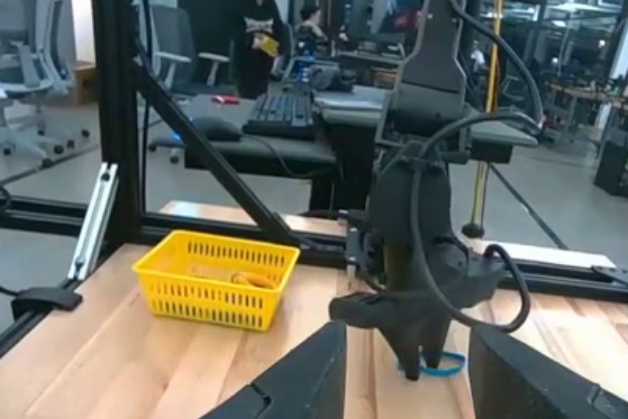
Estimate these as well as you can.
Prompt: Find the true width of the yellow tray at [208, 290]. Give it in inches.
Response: 6.1 in

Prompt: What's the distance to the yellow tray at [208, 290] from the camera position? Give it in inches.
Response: 20.2 in

